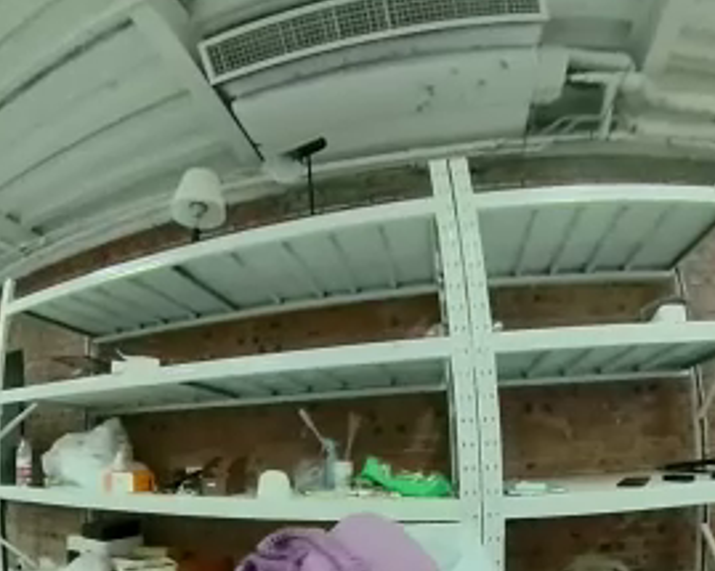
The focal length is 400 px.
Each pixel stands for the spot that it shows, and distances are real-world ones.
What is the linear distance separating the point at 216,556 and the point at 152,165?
7.371 ft

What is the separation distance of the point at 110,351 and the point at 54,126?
4.280 feet

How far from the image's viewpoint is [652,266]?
1.582 meters

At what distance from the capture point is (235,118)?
75.02 inches

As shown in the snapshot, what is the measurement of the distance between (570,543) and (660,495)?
72.4 cm

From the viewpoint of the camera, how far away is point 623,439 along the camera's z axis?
4.626ft

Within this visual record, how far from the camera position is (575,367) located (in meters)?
1.444

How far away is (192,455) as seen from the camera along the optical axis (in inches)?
67.95

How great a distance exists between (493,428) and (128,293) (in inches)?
58.85

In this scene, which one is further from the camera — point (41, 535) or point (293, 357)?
point (41, 535)

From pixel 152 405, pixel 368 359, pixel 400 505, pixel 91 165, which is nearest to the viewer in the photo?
pixel 400 505

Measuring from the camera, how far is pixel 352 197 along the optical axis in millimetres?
2102

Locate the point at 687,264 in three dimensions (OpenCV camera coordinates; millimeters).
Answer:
(1502, -188, 1634)

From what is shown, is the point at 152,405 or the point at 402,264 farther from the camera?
the point at 152,405

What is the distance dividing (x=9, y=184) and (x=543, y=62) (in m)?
3.008

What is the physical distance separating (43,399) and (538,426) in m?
2.056

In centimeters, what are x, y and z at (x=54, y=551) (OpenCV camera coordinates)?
(-184.8, 147.3, 165.6)

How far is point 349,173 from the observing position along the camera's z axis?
81.06 inches

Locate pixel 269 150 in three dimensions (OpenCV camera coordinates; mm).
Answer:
(-405, -657, 1943)

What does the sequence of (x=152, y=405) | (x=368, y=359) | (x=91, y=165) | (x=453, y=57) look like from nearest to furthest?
(x=368, y=359) < (x=453, y=57) < (x=152, y=405) < (x=91, y=165)

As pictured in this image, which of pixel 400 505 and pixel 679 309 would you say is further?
pixel 679 309

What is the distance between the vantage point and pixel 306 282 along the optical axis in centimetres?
169.2

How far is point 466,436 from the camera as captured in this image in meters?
0.937
